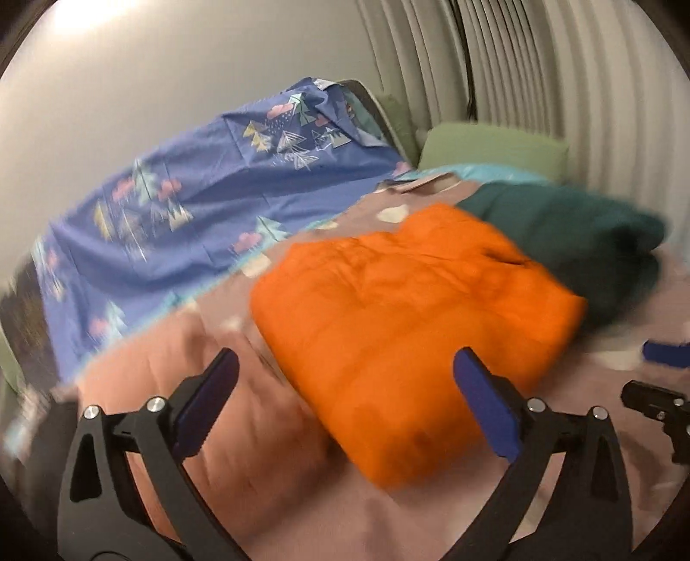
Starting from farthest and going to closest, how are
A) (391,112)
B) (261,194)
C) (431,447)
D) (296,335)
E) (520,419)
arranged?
(391,112) > (261,194) > (296,335) > (431,447) > (520,419)

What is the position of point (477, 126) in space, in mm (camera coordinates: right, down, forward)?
(455, -504, 726)

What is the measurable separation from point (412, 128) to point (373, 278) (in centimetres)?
111.7

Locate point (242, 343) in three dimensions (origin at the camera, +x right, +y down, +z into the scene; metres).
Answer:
(-0.094, 0.065, 0.220)

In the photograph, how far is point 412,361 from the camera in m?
0.14

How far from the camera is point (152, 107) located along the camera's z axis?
0.66m

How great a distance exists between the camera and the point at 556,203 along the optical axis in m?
0.19

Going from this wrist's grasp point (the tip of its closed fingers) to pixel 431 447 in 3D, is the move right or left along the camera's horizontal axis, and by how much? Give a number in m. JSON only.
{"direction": "right", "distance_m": 0.048}

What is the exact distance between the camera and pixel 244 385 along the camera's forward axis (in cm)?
16.7

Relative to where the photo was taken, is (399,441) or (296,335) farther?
(296,335)

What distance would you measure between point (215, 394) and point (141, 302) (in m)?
0.79

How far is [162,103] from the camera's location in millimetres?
677

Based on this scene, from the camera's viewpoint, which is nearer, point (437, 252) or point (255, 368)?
point (255, 368)

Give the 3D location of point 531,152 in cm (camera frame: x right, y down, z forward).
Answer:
(53.2, -34.4, 55.8)

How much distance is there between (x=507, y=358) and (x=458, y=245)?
119mm

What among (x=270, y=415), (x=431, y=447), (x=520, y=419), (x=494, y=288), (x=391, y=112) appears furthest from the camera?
(x=391, y=112)

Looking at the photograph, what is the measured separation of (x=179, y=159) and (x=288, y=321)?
2.534 ft

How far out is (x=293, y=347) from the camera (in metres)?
0.21

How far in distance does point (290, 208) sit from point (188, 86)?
2.312 feet

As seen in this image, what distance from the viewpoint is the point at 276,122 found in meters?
0.77

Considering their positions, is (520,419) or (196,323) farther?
(196,323)

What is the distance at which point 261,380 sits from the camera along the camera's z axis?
183 millimetres

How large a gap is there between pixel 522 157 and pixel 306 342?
2.517ft

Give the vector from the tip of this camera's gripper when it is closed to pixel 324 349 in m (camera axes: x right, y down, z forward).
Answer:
(-0.014, 0.020, 0.051)

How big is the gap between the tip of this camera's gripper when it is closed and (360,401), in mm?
39

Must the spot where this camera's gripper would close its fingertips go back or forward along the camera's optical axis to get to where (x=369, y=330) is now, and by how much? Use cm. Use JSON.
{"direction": "forward", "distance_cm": 4.9}

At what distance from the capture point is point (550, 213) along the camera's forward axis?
193mm
